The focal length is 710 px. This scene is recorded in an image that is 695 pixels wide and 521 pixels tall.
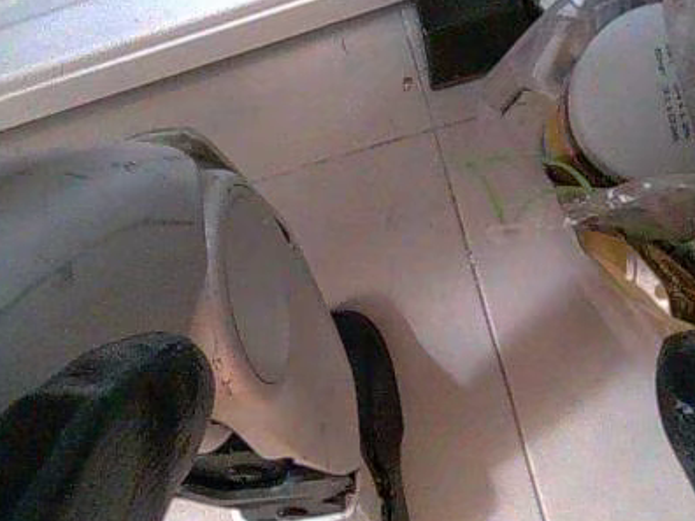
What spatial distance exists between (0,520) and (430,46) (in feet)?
1.706

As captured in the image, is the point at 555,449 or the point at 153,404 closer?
the point at 153,404

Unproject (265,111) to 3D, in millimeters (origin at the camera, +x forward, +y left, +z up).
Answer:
(588, 66, 121)

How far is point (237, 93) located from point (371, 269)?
17.8 centimetres

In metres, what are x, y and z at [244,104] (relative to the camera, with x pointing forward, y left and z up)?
(0.588, 0.082, 0.126)

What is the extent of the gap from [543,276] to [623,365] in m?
0.094

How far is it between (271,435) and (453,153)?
16.15 inches

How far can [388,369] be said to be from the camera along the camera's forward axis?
0.555 m

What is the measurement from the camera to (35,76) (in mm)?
501

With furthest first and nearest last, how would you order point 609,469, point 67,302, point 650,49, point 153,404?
point 609,469 → point 650,49 → point 67,302 → point 153,404

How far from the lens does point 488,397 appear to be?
554 millimetres

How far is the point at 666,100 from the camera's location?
0.338 meters

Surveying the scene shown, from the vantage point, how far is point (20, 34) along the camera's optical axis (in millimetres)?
486

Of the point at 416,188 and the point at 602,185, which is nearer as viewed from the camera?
the point at 602,185

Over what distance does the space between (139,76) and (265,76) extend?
9.7 centimetres

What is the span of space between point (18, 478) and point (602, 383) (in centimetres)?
53.3

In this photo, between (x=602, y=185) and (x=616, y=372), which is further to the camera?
(x=616, y=372)

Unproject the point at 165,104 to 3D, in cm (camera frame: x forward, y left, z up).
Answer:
(58.2, 14.4, 12.4)

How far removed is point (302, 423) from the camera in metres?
0.221

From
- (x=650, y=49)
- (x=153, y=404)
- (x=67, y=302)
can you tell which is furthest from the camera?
(x=650, y=49)

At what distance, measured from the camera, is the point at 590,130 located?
35.4 cm

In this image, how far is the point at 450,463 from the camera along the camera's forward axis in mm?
553

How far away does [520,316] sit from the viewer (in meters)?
0.557
